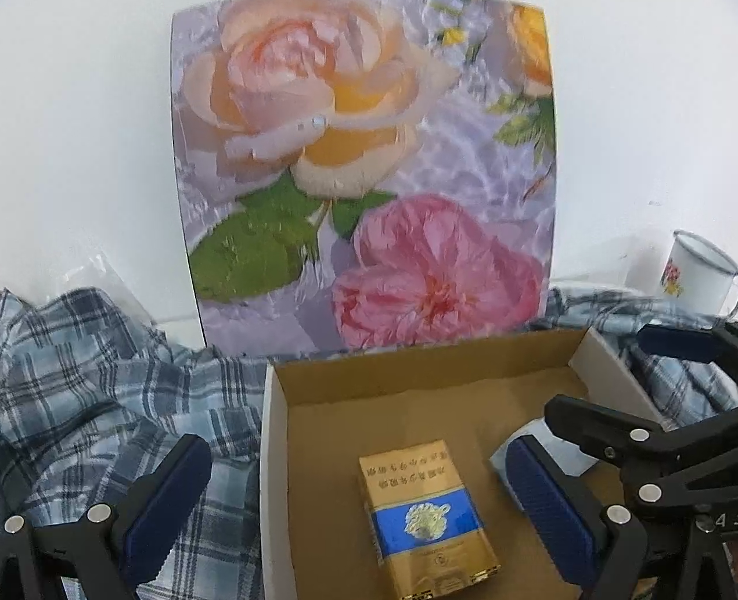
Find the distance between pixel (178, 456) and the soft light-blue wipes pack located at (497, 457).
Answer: The Euclidean distance from pixel (178, 456) to the soft light-blue wipes pack located at (497, 457) measures 169 mm.
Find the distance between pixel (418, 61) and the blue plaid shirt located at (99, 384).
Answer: The Euclidean distance from pixel (418, 61) to the blue plaid shirt located at (99, 384) measures 329 mm.
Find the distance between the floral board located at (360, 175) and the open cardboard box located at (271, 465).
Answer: The Euclidean distance from the floral board located at (360, 175) to the open cardboard box located at (271, 465) measures 194 mm.
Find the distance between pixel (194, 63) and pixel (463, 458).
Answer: The Euclidean distance from pixel (194, 63) to pixel (463, 458) measures 330 mm.
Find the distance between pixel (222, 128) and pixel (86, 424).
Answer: The Euclidean distance from pixel (222, 128) to pixel (86, 424) measures 245 mm.
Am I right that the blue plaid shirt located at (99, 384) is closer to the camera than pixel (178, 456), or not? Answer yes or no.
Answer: No
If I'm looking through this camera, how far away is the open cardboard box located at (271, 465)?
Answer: In this image, the depth of the open cardboard box located at (271, 465) is roughly 159 mm.
